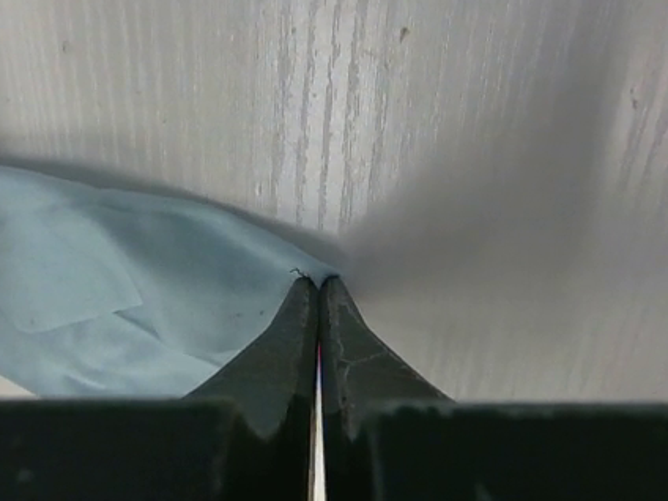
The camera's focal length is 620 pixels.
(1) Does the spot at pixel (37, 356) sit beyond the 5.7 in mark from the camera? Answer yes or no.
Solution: yes
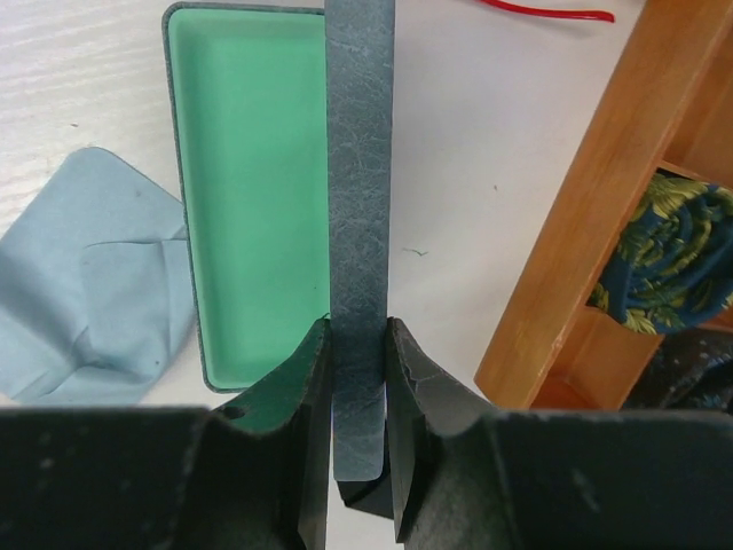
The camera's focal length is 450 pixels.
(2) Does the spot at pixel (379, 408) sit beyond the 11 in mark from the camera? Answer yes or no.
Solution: no
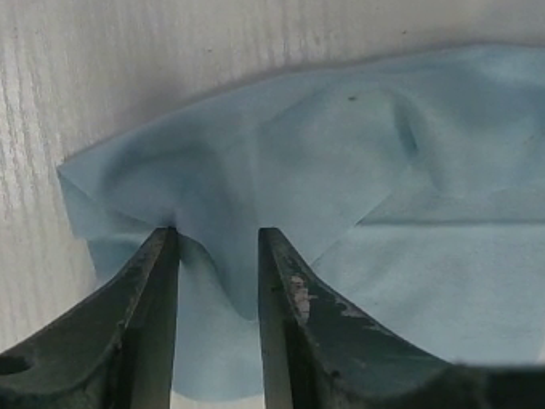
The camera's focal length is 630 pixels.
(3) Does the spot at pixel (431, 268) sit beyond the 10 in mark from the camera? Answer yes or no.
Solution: no
